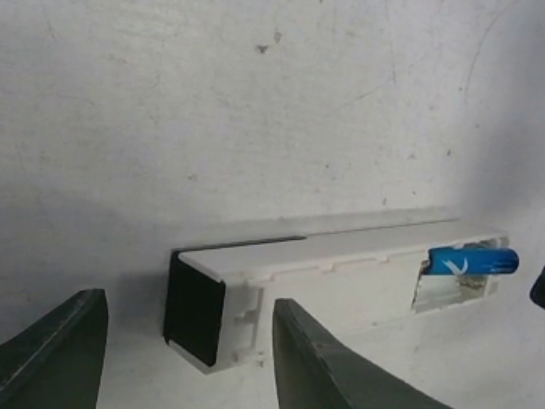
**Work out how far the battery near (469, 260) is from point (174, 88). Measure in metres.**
0.132 metres

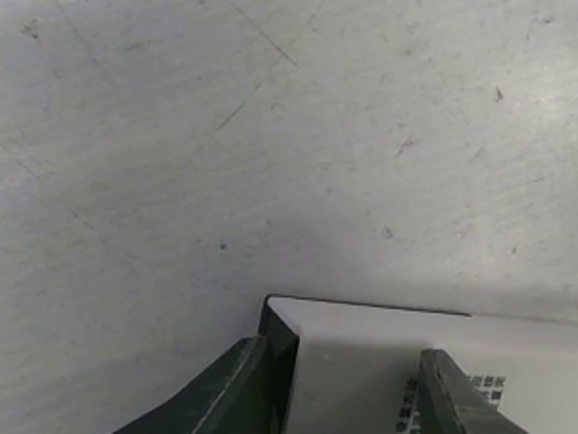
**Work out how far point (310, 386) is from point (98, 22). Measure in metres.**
0.076 metres

